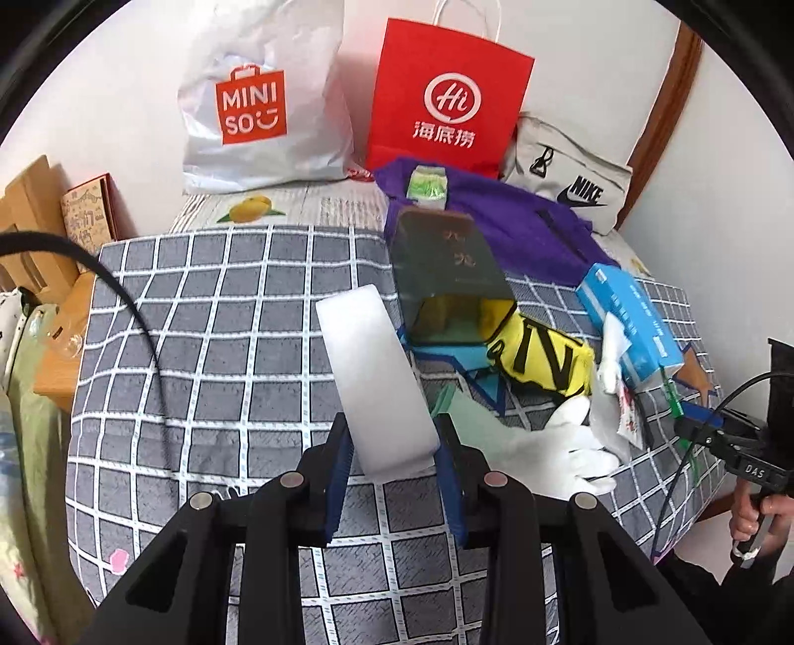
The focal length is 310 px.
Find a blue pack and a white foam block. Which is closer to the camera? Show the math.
Blue pack: pixel (608, 288), depth ≈ 29.0 cm
White foam block: pixel (392, 430), depth ≈ 10.3 cm
Compare the depths: 10.3 < 29.0
Closer to the camera: white foam block
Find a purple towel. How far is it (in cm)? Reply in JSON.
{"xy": [536, 236], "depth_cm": 39.9}
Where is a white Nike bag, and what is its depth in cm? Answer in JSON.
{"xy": [550, 164], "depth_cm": 42.1}
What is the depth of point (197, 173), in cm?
31.2
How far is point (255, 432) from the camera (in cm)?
18.2
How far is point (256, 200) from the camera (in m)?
0.341
